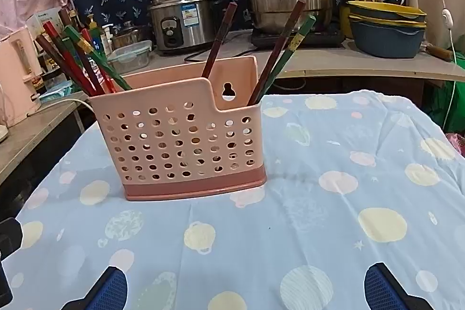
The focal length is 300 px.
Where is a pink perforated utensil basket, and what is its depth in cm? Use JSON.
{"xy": [183, 134], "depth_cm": 30.4}
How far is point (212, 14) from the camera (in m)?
0.863
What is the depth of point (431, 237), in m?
0.260
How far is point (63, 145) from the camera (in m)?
0.691
